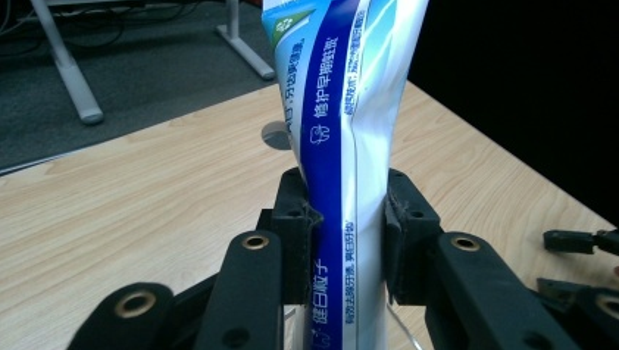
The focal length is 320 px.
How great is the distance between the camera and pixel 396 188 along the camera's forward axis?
0.09 metres

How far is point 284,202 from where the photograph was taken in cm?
8.6

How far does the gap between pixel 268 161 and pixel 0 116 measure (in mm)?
1248

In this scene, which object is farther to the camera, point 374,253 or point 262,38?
point 262,38

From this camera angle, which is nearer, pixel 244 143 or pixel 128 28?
pixel 244 143

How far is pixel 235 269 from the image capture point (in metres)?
0.06

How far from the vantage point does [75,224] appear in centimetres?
26.9

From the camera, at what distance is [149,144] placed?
0.34 metres

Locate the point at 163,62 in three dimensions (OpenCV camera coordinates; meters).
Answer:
(-0.645, -0.499, 1.410)

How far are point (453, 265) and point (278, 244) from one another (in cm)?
3.7

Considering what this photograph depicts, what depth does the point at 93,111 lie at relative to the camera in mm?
1114

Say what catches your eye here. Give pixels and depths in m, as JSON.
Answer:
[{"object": "tube", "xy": [344, 152], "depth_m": 0.082}]

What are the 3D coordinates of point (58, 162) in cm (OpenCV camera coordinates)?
(-24.0, -1.2, 30.3)

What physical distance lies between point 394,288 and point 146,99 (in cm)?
138.1

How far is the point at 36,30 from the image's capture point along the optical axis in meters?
1.39

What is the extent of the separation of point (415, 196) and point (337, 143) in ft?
0.09

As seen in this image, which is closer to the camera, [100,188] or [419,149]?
[100,188]

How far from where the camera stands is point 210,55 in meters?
1.51
